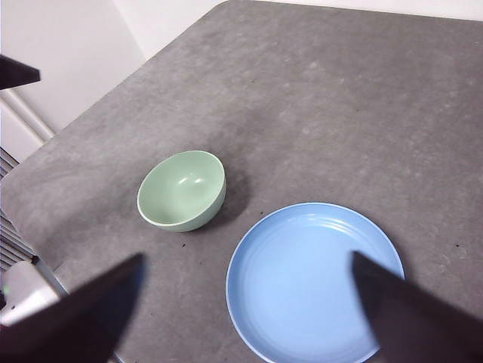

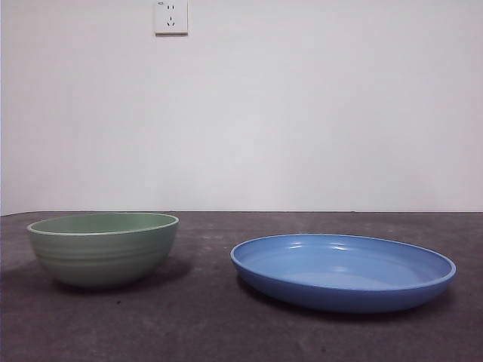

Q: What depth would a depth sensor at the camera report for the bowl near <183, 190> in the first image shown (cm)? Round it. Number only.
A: 56
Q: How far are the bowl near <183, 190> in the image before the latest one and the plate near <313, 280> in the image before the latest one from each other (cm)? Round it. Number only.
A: 26
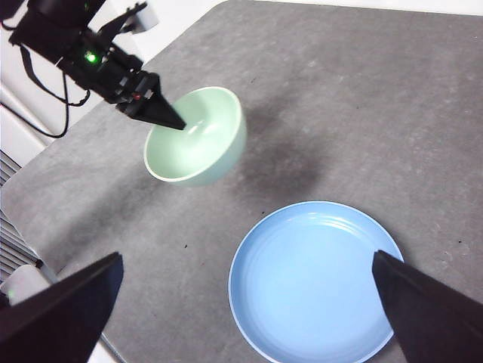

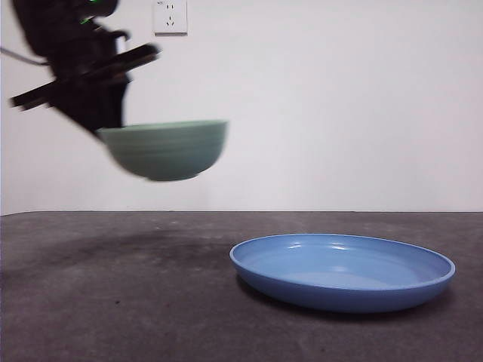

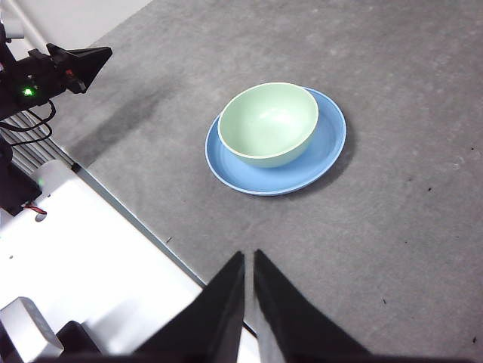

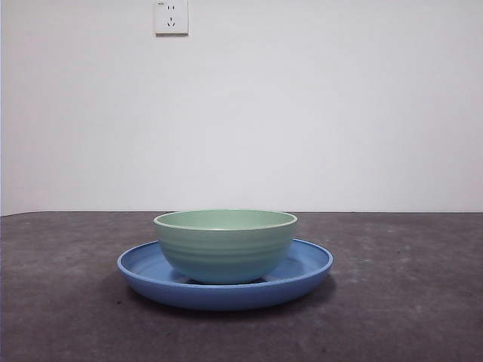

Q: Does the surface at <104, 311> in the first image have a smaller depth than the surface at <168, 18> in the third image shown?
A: Yes
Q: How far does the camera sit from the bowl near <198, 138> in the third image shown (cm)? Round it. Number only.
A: 48
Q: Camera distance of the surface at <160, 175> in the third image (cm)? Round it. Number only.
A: 42
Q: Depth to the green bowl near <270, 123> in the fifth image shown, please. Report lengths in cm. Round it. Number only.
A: 50
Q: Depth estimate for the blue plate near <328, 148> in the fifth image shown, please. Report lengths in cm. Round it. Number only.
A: 46
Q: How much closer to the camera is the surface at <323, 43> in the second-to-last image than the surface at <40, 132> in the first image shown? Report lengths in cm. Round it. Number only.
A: 78
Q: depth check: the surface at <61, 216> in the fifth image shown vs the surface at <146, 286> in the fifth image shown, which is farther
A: surface at <61, 216> in the fifth image shown
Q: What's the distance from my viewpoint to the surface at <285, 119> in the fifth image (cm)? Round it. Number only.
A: 50
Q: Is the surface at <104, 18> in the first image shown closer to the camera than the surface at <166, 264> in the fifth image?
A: No
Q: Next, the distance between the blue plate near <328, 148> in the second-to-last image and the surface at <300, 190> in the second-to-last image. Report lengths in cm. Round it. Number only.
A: 7
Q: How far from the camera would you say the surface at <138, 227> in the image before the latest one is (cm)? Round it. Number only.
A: 48
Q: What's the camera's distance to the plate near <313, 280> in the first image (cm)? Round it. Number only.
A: 40
